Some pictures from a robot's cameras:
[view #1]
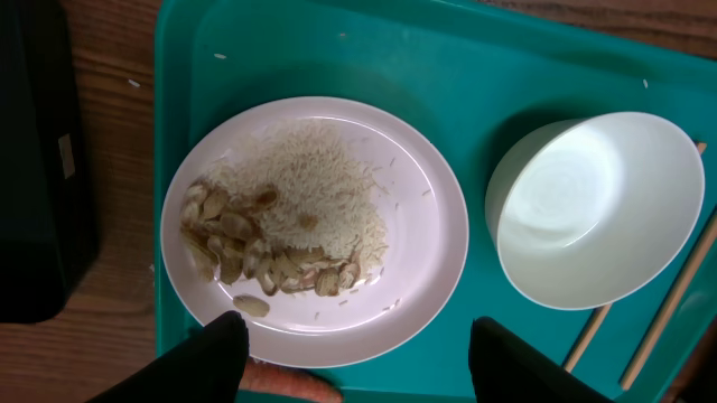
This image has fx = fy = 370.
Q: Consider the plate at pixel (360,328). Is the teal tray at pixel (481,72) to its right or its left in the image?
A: right
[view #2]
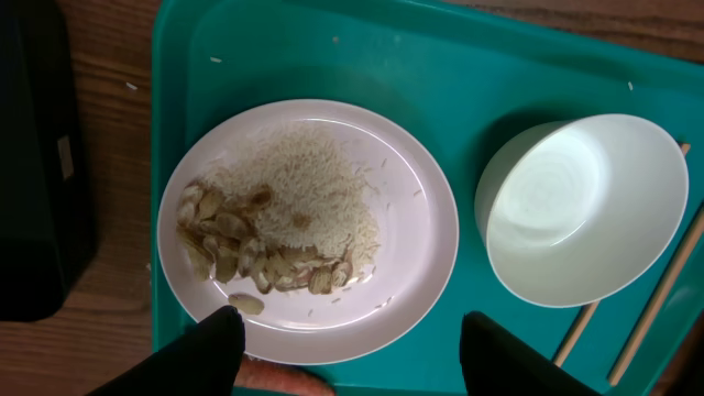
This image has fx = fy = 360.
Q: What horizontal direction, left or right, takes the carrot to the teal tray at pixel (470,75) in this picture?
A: right
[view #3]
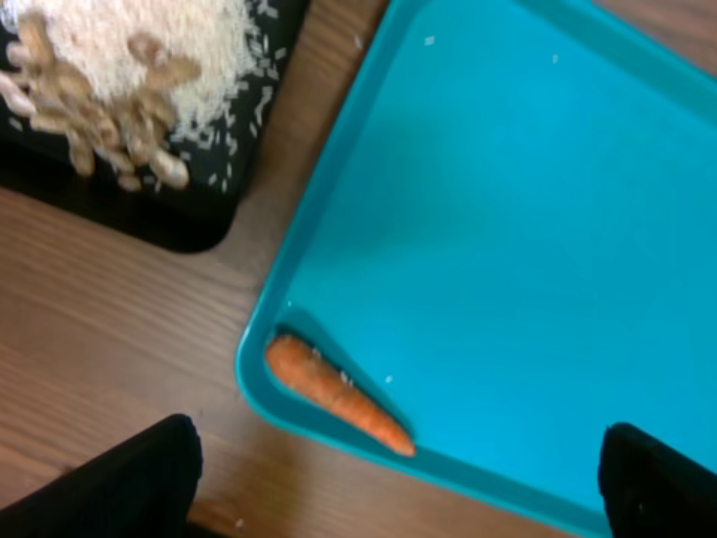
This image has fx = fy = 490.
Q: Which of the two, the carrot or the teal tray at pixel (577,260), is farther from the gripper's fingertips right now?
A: the teal tray
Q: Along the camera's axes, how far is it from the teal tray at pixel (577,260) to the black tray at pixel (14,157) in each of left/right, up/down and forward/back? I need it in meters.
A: left: 0.318 m, up: 0.054 m, back: 0.047 m
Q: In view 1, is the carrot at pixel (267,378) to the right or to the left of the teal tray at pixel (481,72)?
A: left
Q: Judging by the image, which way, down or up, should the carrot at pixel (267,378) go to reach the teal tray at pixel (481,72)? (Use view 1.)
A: up
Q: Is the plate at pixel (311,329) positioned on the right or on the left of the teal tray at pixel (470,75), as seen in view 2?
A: left
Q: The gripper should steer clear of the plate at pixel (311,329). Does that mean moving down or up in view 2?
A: up
